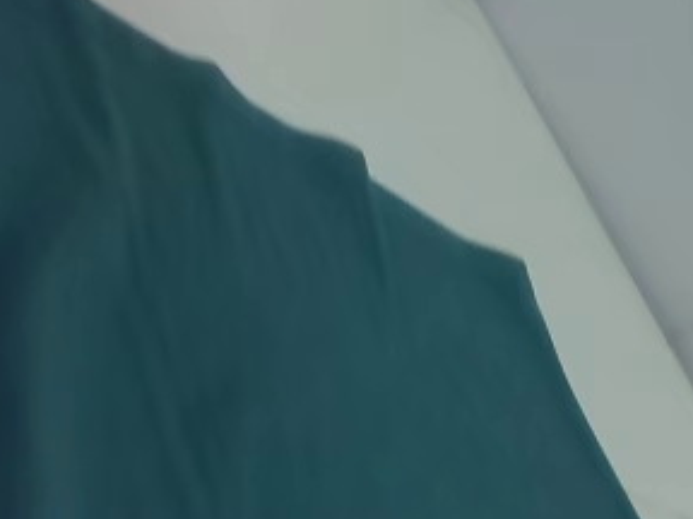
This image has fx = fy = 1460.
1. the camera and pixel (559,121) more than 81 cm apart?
Yes
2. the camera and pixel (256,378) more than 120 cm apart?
No
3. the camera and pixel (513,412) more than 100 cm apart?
No
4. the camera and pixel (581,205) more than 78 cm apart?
Yes
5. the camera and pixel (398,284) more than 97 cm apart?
No
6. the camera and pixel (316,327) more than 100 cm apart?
No
